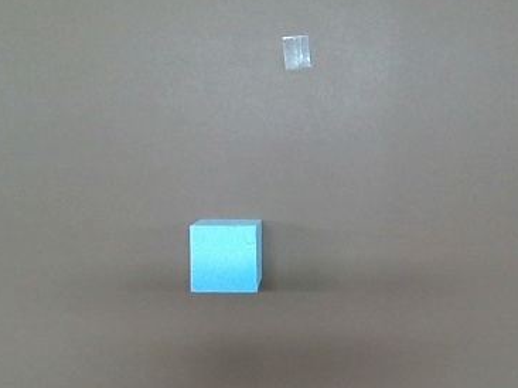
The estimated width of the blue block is 2.5in.
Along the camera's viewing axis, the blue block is 19.0in out.
